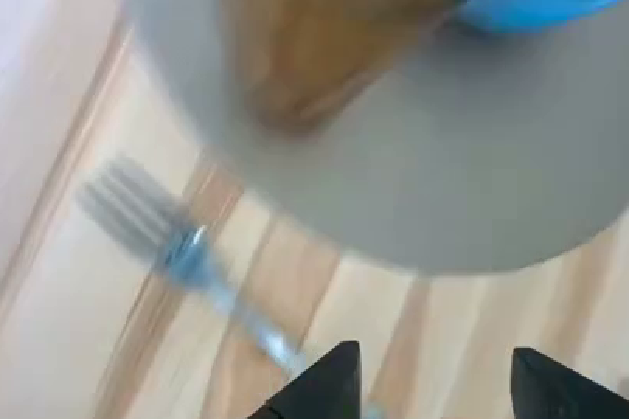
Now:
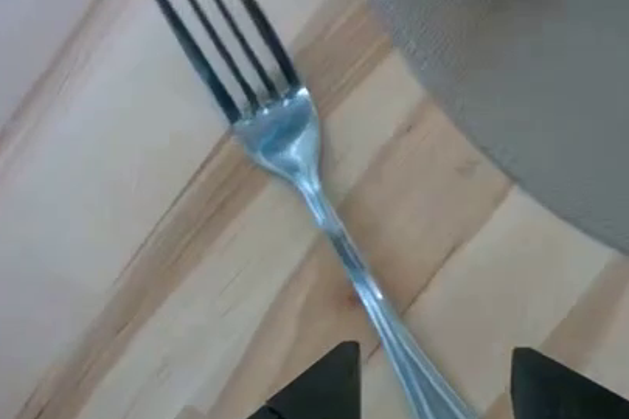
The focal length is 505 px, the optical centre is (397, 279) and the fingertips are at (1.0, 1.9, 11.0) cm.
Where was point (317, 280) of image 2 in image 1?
[236, 349]
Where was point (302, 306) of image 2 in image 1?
[231, 370]
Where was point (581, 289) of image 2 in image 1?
[397, 313]
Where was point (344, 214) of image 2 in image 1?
[244, 297]
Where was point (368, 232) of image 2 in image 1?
[263, 304]
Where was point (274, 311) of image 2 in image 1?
[213, 380]
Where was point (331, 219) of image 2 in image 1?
[237, 302]
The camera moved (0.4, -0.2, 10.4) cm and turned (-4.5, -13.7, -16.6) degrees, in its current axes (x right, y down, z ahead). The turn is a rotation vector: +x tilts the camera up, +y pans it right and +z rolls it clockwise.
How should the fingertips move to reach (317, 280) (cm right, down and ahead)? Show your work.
In image 1: (236, 349)
Lens distortion: small
Without the rotation = (236, 349) rotated by (4.5, 13.7, 16.6) degrees = (354, 278)
Shift in x = 354 − 317 = 37 px
Pixels from centre = 354 − 397 = -43 px
Depth = (focal length × move right − pixels from centre × move ahead) ÷ shift = (505 × 0.4 − (-43) × 10.4) ÷ 37 = (202 − (-447.2)) ÷ 37 = 649.2 ÷ 37 = 17.5 cm
Right of the camera = (x − centre x) × depth ÷ focal length = (317 − 397) × 17.5 ÷ 505 = -2.8 cm
Down from the camera = (y − centre y) × depth ÷ focal length = (280 − 279) × 17.5 ÷ 505 = 0.0 cm
Offset = (right, down, depth) − fingertips = (-2.8, 0.0, 17.5) − (1.0, 1.9, 11.0) = (-3.8, -1.9, 6.5) cm
If I closed now, would that point be between the fingertips? no
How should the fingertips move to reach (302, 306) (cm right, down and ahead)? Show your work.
In image 1: (231, 370)
Lens distortion: small
Without the rotation = (231, 370) rotated by (4.5, 13.7, 16.6) degrees = (344, 295)
Shift in x = 344 − 302 = 42 px
Pixels from centre = 344 − 397 = -53 px
Depth = (focal length × move right − pixels from centre × move ahead) ÷ shift = (505 × 0.4 − (-53) × 10.4) ÷ 42 = (202 − (-551.2)) ÷ 42 = 753.2 ÷ 42 = 17.9 cm
Right of the camera = (x − centre x) × depth ÷ focal length = (302 − 397) × 17.9 ÷ 505 = -3.4 cm
Down from the camera = (y − centre y) × depth ÷ focal length = (306 − 279) × 17.9 ÷ 505 = 1.0 cm
Offset = (right, down, depth) − fingertips = (-3.4, 1.0, 17.9) − (1.0, 1.9, 11.0) = (-4.4, -0.9, 6.9) cm
If I closed now, would that point be between the fingertips? no
